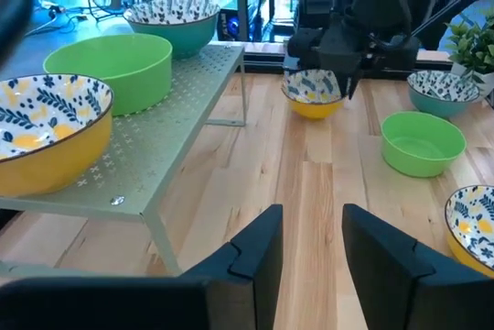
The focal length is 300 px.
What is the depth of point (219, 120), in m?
0.531
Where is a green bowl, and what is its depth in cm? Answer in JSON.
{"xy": [424, 142], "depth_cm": 47.6}
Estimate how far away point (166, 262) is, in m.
0.259
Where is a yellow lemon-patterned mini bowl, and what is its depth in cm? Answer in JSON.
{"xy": [310, 90], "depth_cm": 54.6}
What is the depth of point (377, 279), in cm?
7.6
